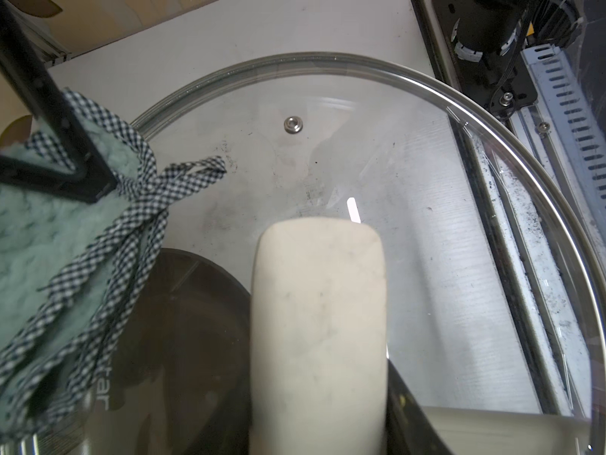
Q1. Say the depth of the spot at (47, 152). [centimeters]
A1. Somewhere near 11.9 cm.

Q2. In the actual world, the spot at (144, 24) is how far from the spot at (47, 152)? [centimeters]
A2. Just about 56.0 cm.

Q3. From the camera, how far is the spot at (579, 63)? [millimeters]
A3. That's 281 mm.

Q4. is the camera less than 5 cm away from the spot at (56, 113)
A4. No.

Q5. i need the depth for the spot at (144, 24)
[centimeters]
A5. Around 51.6 cm.

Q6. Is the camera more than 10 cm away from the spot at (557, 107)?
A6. Yes.

